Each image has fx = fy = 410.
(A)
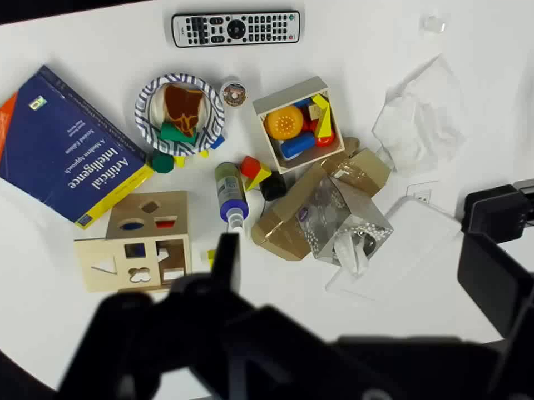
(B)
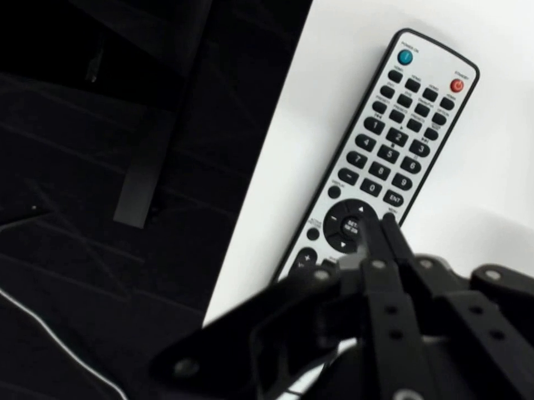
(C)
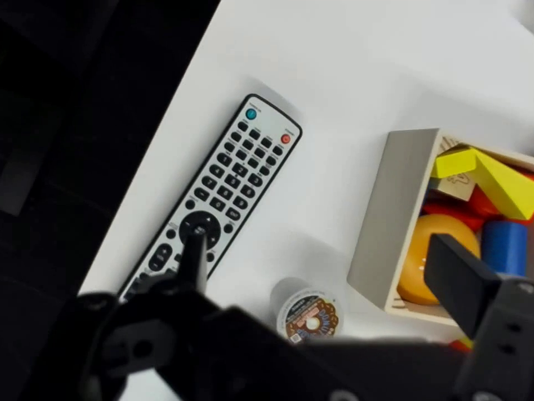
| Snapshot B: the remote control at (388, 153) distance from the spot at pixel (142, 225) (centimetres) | 78 |
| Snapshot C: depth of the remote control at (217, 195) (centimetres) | 30 |
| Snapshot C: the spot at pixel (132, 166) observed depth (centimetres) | 94 |
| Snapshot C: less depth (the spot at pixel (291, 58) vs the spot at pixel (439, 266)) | spot at pixel (439, 266) |
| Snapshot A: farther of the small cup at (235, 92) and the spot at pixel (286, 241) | spot at pixel (286, 241) |
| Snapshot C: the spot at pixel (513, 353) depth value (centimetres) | 9 |
